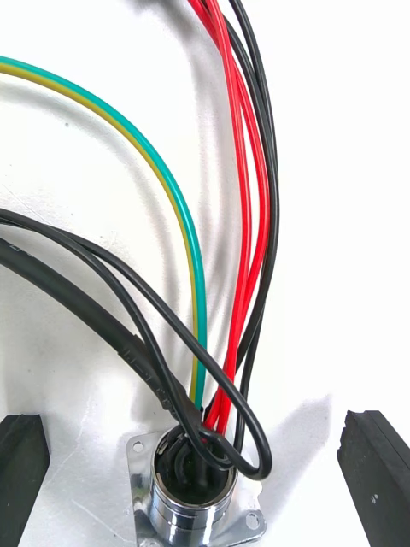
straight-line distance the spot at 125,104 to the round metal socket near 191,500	0.097 metres
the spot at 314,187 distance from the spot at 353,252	0.022 metres
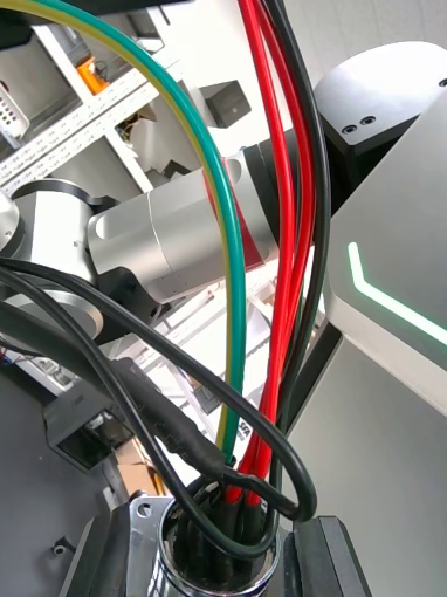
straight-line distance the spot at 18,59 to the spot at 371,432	2.608 metres
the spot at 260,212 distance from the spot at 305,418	0.168 metres
